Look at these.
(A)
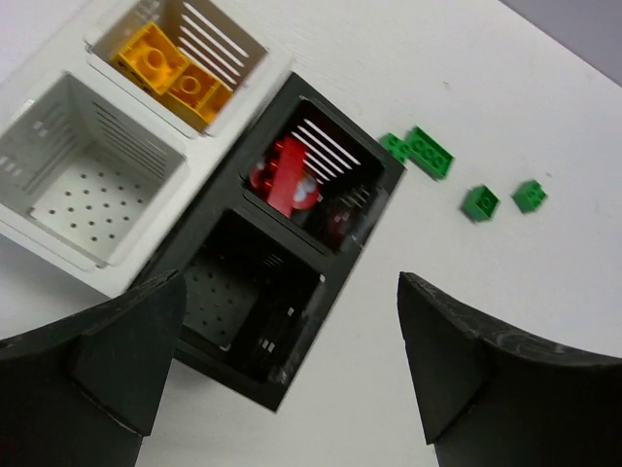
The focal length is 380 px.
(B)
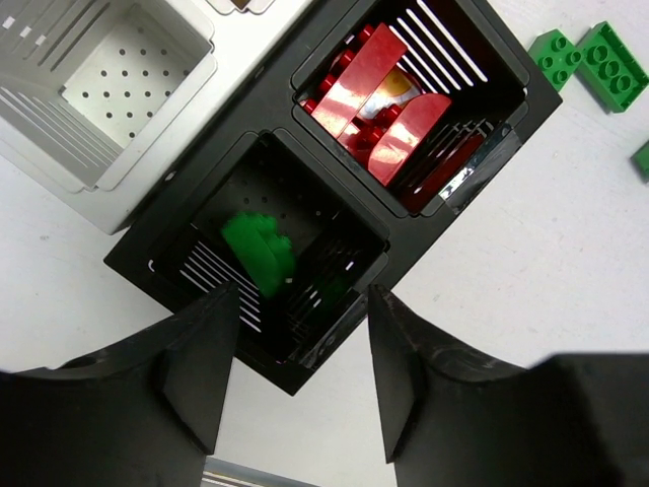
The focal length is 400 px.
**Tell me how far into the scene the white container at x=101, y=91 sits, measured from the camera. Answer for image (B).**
24.3 cm

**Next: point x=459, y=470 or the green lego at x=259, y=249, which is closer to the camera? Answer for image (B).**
point x=459, y=470

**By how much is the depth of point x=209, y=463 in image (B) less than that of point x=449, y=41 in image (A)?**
14.8 cm

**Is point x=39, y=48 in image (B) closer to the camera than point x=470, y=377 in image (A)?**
no

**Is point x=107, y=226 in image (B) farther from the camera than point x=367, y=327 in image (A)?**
no

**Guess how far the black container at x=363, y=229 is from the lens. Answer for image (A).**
25.9 cm

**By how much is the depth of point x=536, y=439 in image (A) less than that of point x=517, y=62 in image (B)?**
11.0 cm

